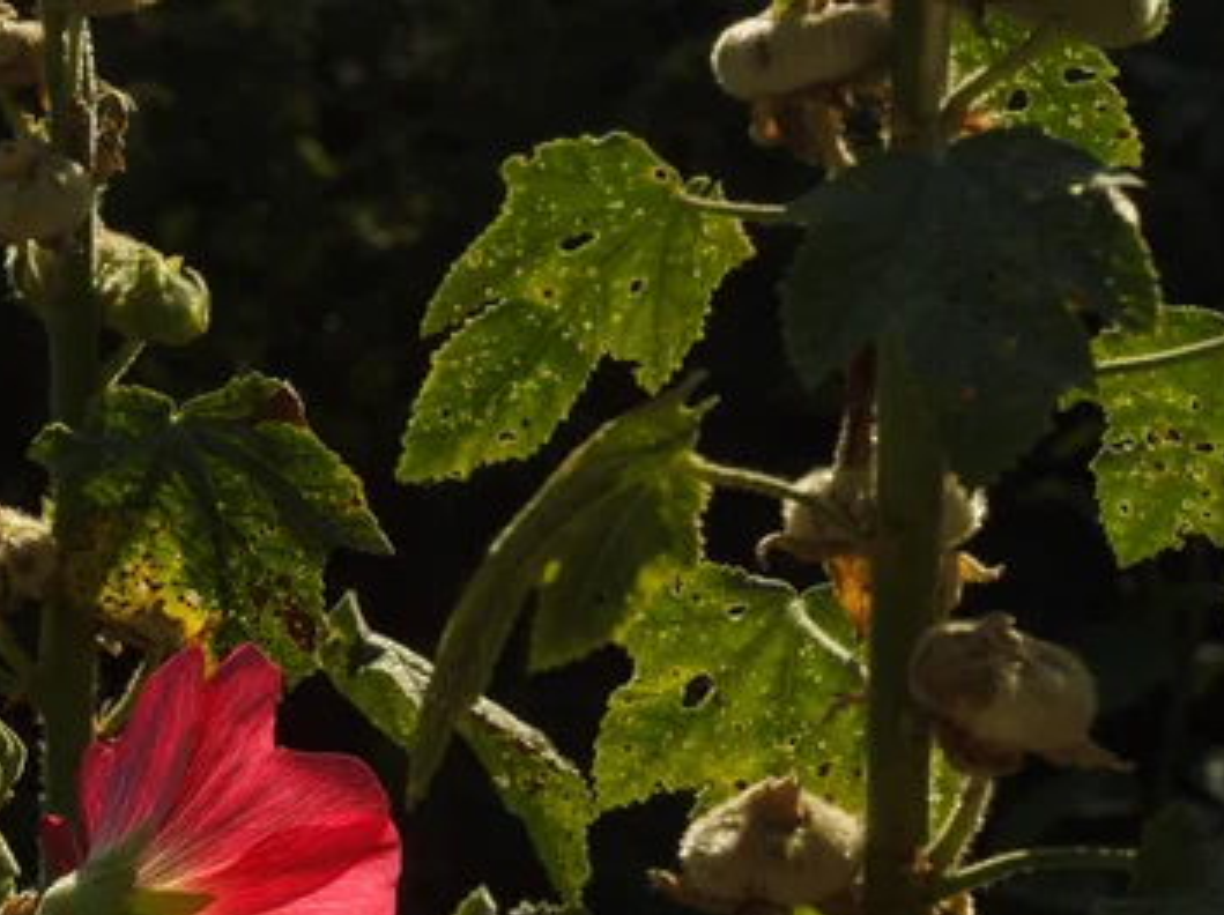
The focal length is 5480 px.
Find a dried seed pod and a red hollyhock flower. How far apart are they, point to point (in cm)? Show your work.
Dried seed pod: pixel (771, 854), depth ≈ 94.9 cm
Red hollyhock flower: pixel (223, 892), depth ≈ 110.6 cm
Gap across the image ≈ 10.4 cm
Depth gap = 110.6 - 94.9 = 15.7 cm
Straight-line distance = √(gap across the image² + depth gap²) = √(10.4² + 15.7²) = 18.8 cm
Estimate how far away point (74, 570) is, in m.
1.11
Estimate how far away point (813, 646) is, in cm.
110.6
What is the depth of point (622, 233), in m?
1.06
